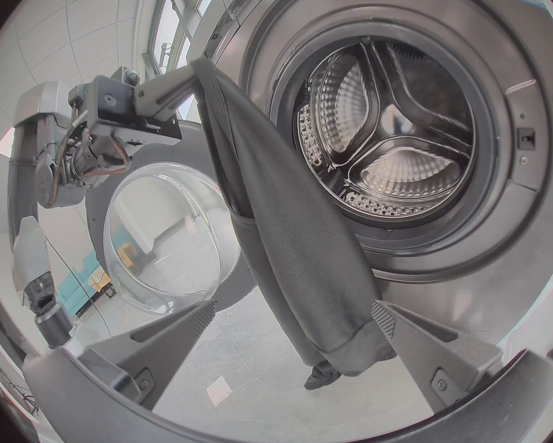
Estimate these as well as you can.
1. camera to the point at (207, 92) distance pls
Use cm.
9.8 centimeters
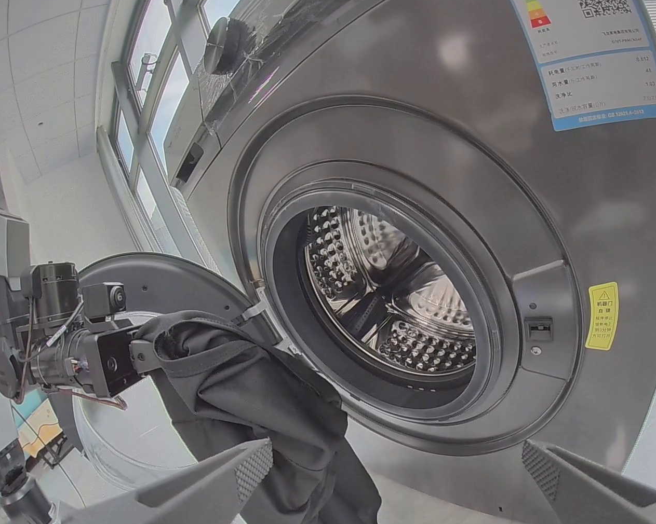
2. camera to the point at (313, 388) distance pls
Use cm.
24.0 centimeters
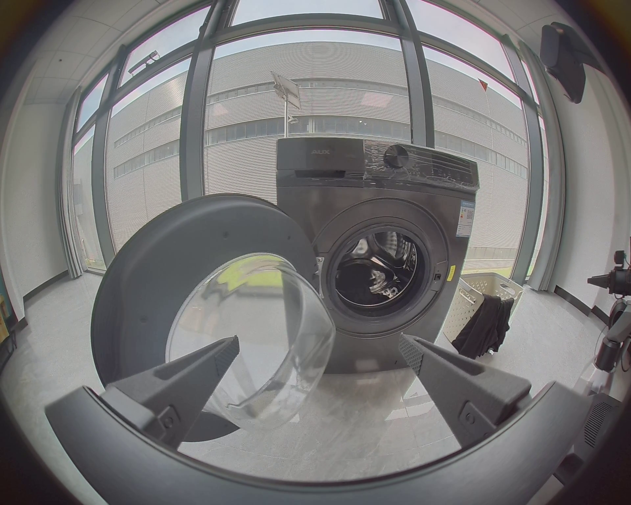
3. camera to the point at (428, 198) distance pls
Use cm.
39.1 centimeters
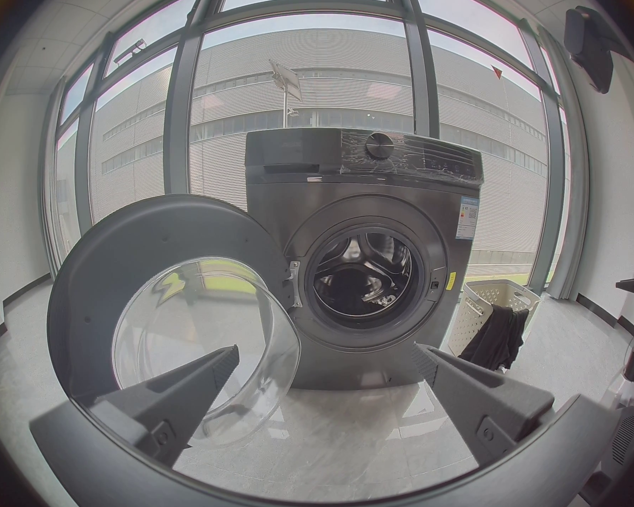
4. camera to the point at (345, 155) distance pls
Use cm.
35.5 centimeters
